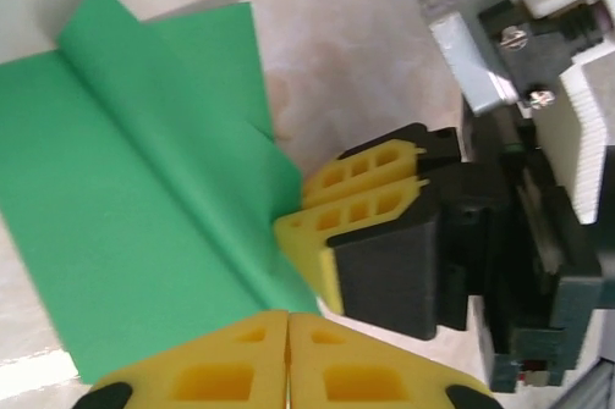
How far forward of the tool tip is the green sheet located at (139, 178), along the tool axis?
roughly 6.6 centimetres

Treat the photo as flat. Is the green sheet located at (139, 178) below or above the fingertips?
above

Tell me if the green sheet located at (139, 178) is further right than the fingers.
no

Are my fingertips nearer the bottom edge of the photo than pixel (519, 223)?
yes

